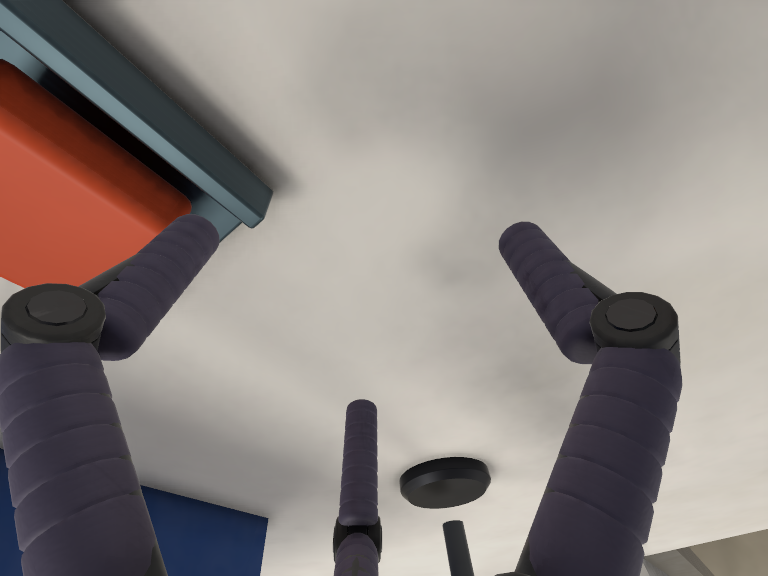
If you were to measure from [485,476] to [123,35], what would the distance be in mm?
469

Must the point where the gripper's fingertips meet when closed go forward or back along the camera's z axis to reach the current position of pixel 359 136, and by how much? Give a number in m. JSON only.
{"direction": "forward", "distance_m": 0.037}

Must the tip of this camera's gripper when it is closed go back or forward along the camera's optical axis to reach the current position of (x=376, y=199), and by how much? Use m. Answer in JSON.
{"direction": "forward", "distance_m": 0.059}

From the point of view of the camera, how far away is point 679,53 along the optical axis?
154 mm

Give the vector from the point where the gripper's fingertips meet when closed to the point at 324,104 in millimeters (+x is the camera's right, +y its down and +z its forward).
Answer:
(-18, -87, 27)

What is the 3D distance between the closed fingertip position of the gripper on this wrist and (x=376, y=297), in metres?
0.105

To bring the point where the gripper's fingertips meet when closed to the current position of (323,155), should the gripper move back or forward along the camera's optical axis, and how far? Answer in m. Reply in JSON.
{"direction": "forward", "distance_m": 0.042}

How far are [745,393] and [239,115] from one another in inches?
19.88

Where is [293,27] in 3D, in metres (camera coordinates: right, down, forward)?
(-0.035, -0.101, 0.138)

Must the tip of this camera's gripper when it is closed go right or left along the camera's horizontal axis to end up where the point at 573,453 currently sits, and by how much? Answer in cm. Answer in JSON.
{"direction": "right", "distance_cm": 3.9}

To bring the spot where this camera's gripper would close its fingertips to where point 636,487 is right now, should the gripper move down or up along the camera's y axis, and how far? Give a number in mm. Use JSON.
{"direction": "down", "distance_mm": 22}

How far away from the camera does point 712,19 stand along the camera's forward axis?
0.482ft

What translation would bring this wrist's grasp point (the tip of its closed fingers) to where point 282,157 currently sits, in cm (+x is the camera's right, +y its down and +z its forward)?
(-4.0, -6.9, 4.1)

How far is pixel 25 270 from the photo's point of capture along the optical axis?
0.143 meters

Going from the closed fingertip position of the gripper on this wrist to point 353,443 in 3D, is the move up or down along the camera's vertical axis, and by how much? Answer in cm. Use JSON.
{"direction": "down", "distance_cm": 5.5}

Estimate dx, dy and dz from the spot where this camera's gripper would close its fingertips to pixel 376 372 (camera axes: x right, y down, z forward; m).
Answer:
(0.002, 0.062, 0.159)

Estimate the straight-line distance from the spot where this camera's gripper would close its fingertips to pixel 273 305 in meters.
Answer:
0.121

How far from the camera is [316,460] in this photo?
384mm

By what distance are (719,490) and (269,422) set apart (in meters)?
0.697

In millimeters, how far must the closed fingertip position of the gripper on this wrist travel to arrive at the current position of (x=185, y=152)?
92
